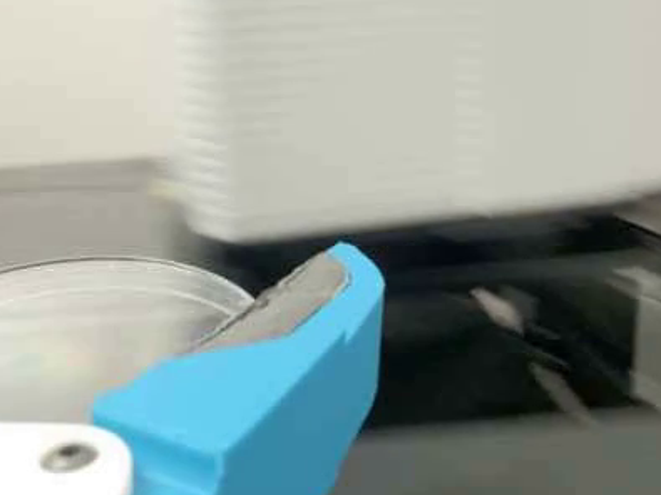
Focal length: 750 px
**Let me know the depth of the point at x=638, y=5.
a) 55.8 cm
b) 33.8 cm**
b)

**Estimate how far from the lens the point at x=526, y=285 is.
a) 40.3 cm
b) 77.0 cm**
a)

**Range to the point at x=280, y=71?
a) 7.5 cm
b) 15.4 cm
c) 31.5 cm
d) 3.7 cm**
c)

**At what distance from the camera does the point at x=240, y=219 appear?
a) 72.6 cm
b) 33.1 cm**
b)

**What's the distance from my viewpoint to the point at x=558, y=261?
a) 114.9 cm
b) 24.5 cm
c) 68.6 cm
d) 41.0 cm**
d)

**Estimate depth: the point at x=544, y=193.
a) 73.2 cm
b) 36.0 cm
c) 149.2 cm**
b)

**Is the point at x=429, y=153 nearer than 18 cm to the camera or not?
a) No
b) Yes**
a)

